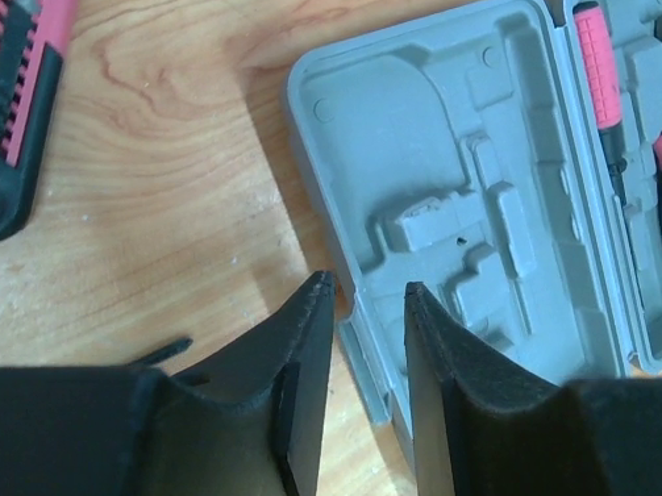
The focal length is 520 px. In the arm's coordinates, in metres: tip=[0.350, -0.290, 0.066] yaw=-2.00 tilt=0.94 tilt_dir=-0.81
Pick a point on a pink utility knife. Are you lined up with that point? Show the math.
Pink utility knife: pixel (17, 15)
Spot straight below the gripper: (305, 268)
Gap right in the image ≈ -0.090 m
Gap up in the image ≈ 0.072 m
Image right, in the arm's axes = (cos(yaw), sin(yaw)) = (cos(-2.00), sin(-2.00)) = (-0.416, -0.909)
Image up, in the arm's axes = (-sin(yaw), cos(yaw)) = (0.909, -0.416)
Move = gap right × image right + gap up × image up = -0.090 × (-0.416, -0.909) + 0.072 × (0.909, -0.416) = (0.103, 0.052) m
Goal = tip + move = (0.350, -0.290) + (0.103, 0.052) = (0.453, -0.238) m
Distance to move = √(0.103² + 0.052²) = 0.115 m
Lined up (within 0.02 m)? 0.115 ≥ 0.02, so no
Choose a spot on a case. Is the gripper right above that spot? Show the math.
Case: pixel (445, 140)
Spot straight below the gripper: (305, 268)
Gap right in the image ≈ 0.058 m
Gap up in the image ≈ 0.053 m
Image right, in the arm's axes = (cos(yaw), sin(yaw)) = (cos(-2.00), sin(-2.00)) = (-0.416, -0.909)
Image up, in the arm's axes = (-sin(yaw), cos(yaw)) = (0.909, -0.416)
Move = gap right × image right + gap up × image up = 0.058 × (-0.416, -0.909) + 0.053 × (0.909, -0.416) = (0.024, -0.075) m
Goal = tip + move = (0.350, -0.290) + (0.024, -0.075) = (0.374, -0.365) m
Distance to move = √(0.024² + (-0.075)²) = 0.079 m
Lined up (within 0.02 m)? 0.079 ≥ 0.02, so no
